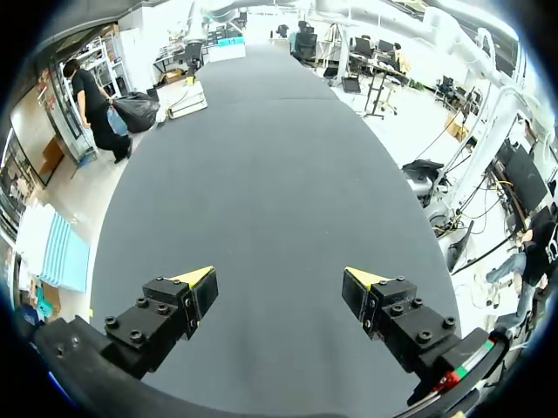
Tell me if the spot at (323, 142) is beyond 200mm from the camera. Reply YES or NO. YES
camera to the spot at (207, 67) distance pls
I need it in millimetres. 1030mm
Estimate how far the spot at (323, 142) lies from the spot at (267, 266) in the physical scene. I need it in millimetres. 311mm
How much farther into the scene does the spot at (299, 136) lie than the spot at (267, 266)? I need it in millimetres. 173mm
